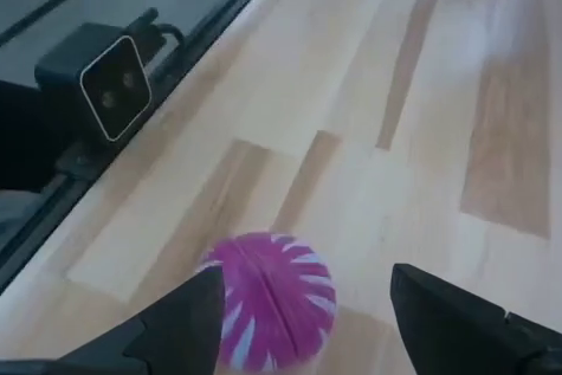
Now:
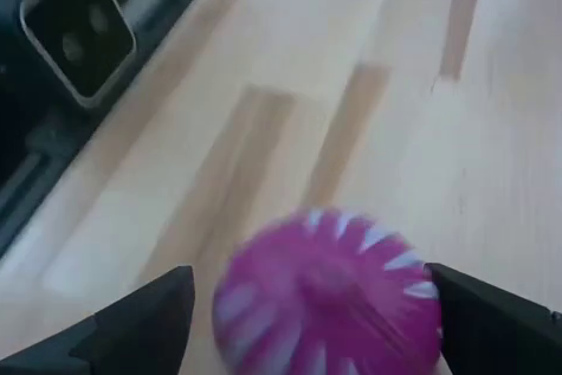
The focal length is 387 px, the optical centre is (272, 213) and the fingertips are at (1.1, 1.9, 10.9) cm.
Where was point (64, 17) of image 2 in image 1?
[107, 77]
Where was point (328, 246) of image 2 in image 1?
[277, 258]
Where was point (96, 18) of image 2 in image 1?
[127, 79]
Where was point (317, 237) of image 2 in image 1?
[273, 250]
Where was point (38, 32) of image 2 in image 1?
[87, 88]
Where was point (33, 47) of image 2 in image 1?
[85, 100]
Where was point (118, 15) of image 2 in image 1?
[142, 75]
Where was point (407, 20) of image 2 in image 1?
[357, 101]
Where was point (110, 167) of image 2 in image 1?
[125, 192]
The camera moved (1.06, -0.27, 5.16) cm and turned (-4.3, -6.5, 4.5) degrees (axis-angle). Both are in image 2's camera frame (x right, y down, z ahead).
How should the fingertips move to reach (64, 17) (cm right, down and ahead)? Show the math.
Match in image 1: (107, 77)
Lens distortion: small
With the camera's turn undone = (107, 77) rotated by (4.3, 6.5, -4.5) degrees = (142, 62)
Shift in x = 142 - 64 = 78 px
Pixels from centre = 142 - 272 = -130 px
Depth = (focal length × move right - pixels from centre × move ahead) / shift = (387 × 1.06 - (-130) × 5.16) / 78 = (410.22 - (-670.8)) / 78 = 1081.02 / 78 = 13.9 cm
Right of the camera = (x - centre x) × depth / focal length = (64 - 272) × 13.9 / 387 = -7.5 cm
Down from the camera = (y - centre y) × depth / focal length = (17 - 213) × 13.9 / 387 = -7.0 cm
From the fingertips = (right, down, depth) - fingertips = (-7.5, -7.0, 13.9) - (1.1, 1.9, 10.9) = (-8.6, -8.9, 3.0) cm
If I closed now, would that point be between the fingertips? no
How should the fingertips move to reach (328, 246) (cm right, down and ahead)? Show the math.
Match in image 1: (277, 258)
Lens distortion: small
With the camera's turn undone = (277, 258) rotated by (4.3, 6.5, -4.5) degrees = (323, 227)
Shift in y = 227 - 246 = -19 px
Pixels from centre = 227 - 213 = 14 px
Depth = (focal length × move down - pixels from centre × move ahead) / shift = (387 × (-0.27) - 14 × 5.16) / (-19) = (-104.49 - 72.24) / (-19) = -176.73 / (-19) = 9.3 cm
Right of the camera = (x - centre x) × depth / focal length = (328 - 272) × 9.3 / 387 = 1.3 cm
Down from the camera = (y - centre y) × depth / focal length = (246 - 213) × 9.3 / 387 = 0.8 cm
From the fingertips = (right, down, depth) - fingertips = (1.3, 0.8, 9.3) - (1.1, 1.9, 10.9) = (0.2, -1.1, -1.6) cm
If I closed now, would that point be between the fingertips? maybe
